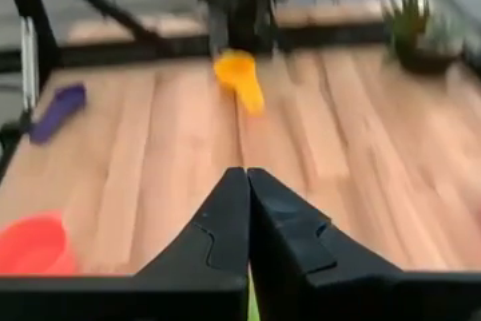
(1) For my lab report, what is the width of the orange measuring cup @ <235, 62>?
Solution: 53 millimetres
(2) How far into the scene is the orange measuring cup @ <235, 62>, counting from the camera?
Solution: 734 millimetres
